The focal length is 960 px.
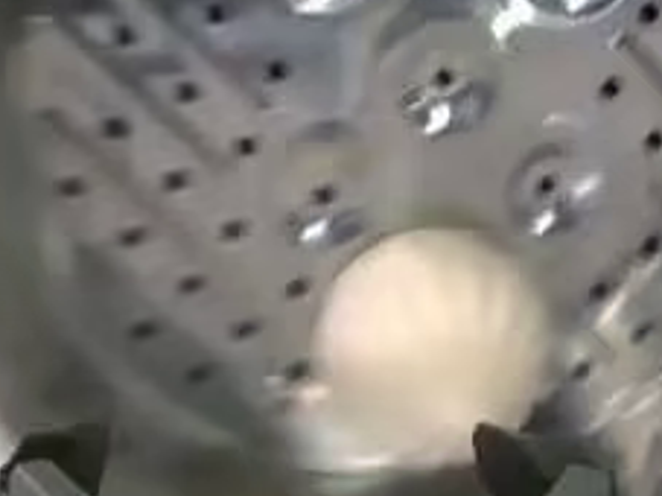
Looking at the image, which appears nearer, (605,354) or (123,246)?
(123,246)

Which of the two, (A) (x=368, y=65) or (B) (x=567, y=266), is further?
(B) (x=567, y=266)

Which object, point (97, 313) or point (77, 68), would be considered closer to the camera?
point (77, 68)

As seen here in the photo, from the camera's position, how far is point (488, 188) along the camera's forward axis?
0.32m

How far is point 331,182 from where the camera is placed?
30.6cm

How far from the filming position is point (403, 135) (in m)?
0.30

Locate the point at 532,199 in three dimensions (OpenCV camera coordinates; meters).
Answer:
(0.065, -0.016, 0.320)

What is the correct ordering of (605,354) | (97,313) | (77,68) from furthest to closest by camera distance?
1. (605,354)
2. (97,313)
3. (77,68)

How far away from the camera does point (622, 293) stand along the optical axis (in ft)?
1.11

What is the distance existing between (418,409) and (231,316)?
2.71 inches

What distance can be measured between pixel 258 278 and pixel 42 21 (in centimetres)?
10.7

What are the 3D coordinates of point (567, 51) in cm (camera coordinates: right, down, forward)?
(7.3, -6.1, 30.2)

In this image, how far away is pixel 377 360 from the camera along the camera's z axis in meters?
0.30

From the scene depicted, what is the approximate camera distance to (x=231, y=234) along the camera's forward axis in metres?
0.31

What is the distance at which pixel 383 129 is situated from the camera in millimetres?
303

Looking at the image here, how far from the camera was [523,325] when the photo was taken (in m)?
0.30

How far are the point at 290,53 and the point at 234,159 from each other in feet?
0.12

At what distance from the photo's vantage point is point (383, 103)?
29.9 cm

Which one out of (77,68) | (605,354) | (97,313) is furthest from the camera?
(605,354)

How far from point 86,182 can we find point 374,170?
91mm

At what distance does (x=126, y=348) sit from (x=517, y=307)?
126 mm

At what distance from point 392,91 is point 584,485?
15.0cm

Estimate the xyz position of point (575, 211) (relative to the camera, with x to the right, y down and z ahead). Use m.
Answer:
(0.080, -0.012, 0.324)
